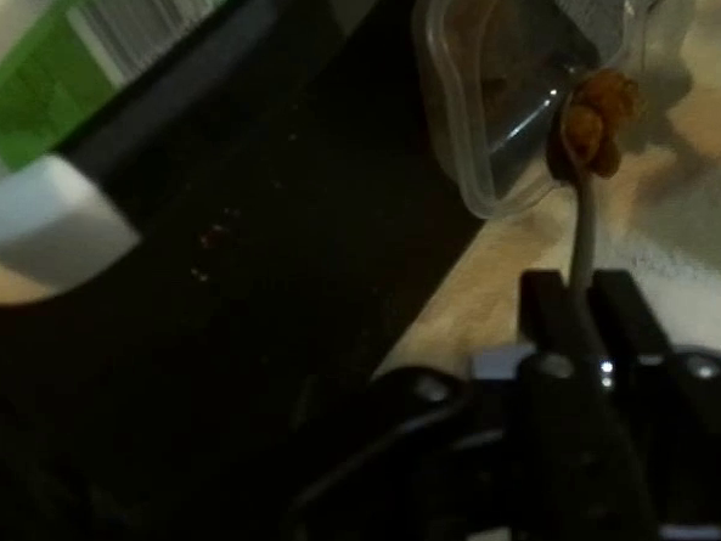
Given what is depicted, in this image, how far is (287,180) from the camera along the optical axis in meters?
0.25

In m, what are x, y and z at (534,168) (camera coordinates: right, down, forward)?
(0.064, -0.038, 0.325)

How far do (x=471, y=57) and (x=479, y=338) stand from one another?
114mm

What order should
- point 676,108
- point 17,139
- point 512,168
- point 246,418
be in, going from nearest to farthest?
point 17,139 → point 246,418 → point 512,168 → point 676,108

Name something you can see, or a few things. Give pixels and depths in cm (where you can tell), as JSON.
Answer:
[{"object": "spoon", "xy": [583, 230]}, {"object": "white brush", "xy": [95, 51], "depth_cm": 15.9}, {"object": "clear plastic container", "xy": [460, 96]}]

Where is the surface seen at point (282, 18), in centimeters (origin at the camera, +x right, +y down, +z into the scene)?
(-1.2, -4.1, 14.3)

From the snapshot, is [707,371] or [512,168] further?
[512,168]

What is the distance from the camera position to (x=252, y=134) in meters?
0.15

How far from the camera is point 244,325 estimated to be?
267 millimetres

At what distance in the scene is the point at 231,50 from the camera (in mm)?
141

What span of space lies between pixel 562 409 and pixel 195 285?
0.15 metres

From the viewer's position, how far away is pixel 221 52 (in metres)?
0.14

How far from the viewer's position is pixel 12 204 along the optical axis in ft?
0.43

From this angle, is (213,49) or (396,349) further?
(396,349)

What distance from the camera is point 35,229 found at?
0.13 meters

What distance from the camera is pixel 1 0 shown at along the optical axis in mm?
149

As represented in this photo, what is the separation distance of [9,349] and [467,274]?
0.584 feet

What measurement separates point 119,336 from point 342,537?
0.469 ft
